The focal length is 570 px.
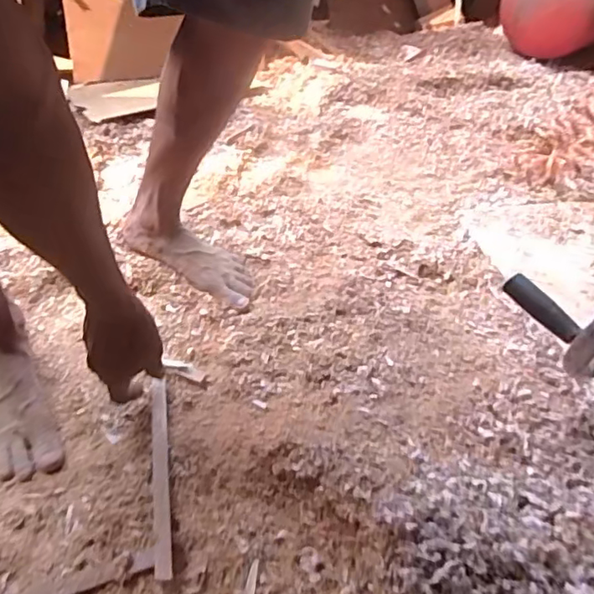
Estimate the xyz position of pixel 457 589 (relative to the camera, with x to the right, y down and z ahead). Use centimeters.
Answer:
(11.6, 22.1, 46.7)

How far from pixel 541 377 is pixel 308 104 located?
719 mm

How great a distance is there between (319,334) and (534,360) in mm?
266

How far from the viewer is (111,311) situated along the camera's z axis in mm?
481

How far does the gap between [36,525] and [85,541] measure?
5.8cm

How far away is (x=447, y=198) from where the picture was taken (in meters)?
1.072

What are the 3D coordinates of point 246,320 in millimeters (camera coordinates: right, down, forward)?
(-73, 30, 773)

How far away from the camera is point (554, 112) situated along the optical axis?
1.333 meters

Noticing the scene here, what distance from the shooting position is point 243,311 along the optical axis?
2.588 feet

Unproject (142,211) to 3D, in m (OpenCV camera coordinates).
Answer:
(-0.219, -0.120, 0.769)

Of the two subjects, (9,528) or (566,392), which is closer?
(9,528)

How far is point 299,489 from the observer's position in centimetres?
58.1

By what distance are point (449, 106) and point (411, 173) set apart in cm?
25.4

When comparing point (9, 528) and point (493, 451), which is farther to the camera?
point (493, 451)

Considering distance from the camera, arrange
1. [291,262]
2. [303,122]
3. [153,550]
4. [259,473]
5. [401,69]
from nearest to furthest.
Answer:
1. [153,550]
2. [259,473]
3. [291,262]
4. [303,122]
5. [401,69]

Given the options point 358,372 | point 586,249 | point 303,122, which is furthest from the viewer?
point 303,122

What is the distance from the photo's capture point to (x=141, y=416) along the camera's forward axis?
2.061 feet

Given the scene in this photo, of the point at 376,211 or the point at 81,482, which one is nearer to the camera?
the point at 81,482

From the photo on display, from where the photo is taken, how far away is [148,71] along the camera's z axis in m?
1.151

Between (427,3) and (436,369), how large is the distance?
131.9 centimetres

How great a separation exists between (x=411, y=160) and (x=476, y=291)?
0.364m

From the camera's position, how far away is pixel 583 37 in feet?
5.098

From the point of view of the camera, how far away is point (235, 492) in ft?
1.901
